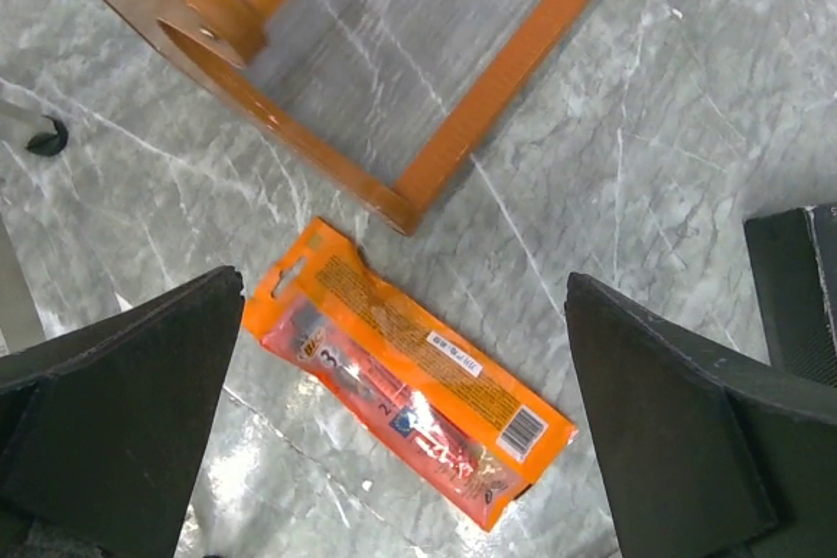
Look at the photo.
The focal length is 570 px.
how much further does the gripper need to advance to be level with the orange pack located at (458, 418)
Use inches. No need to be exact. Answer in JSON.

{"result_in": 1}

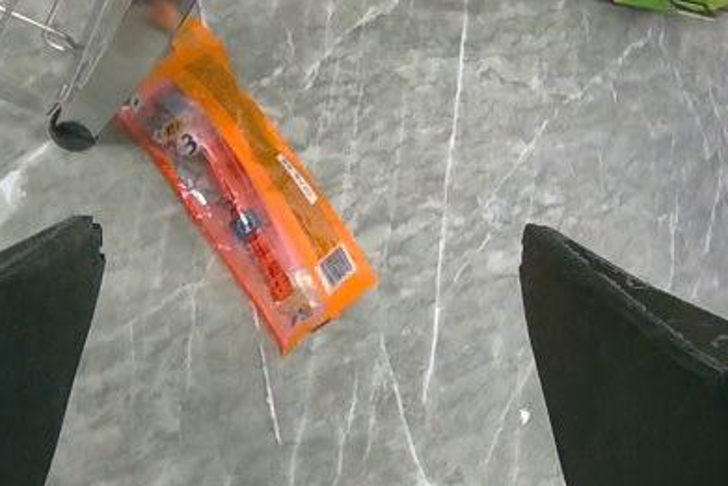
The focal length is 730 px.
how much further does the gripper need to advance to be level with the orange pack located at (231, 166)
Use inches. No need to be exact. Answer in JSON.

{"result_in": 6}

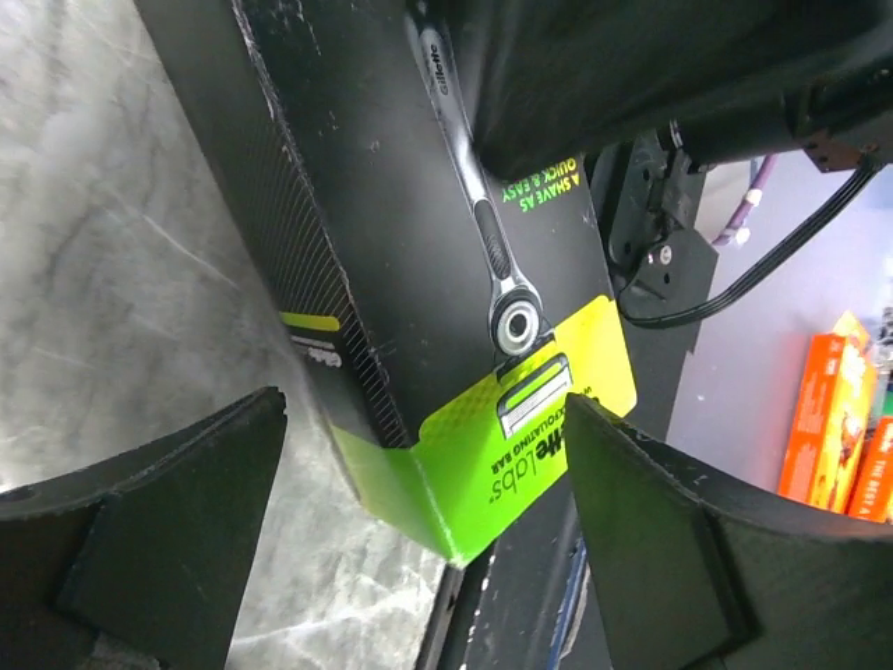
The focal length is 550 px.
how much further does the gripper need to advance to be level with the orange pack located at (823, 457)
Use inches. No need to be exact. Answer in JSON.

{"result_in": 5}

